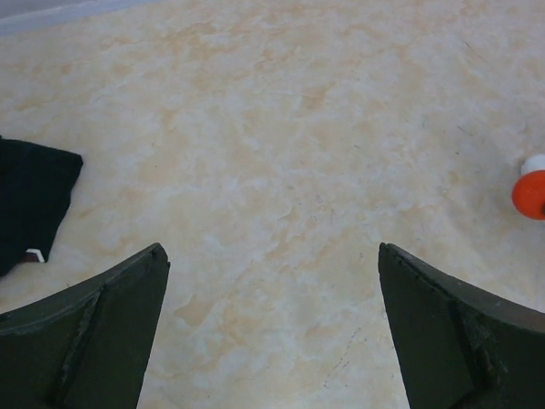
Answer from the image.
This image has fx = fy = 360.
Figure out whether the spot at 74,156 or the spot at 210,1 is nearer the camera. The spot at 74,156.
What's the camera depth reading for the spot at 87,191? 41.3cm.
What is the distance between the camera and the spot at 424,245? 40.9cm.
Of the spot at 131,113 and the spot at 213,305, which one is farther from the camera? The spot at 131,113.
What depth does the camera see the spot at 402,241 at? 41.0cm.
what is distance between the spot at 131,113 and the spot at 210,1 23.1cm.
